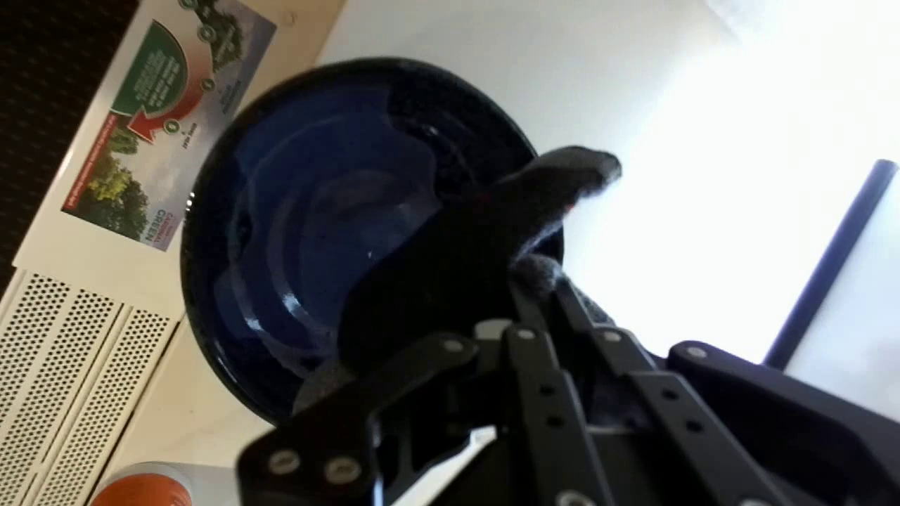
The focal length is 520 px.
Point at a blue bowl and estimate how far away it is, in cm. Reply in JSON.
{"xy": [373, 139], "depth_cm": 25.0}
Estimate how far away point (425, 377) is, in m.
0.107
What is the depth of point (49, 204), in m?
0.376
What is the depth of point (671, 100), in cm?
36.0
